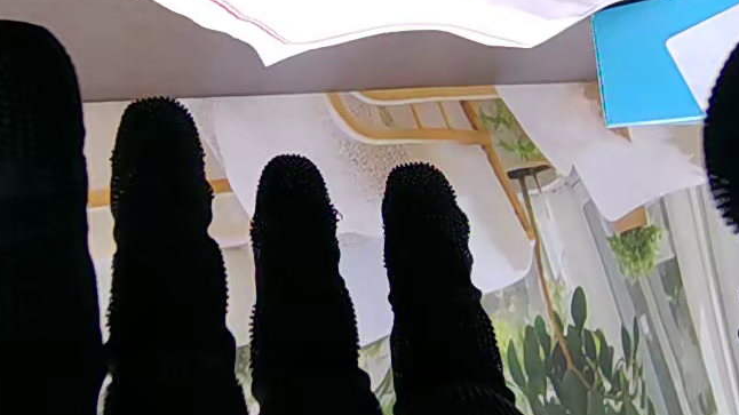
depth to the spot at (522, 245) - 28in.
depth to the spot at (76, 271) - 4in.
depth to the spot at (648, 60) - 12in.
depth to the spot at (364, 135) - 23in.
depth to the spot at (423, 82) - 25in.
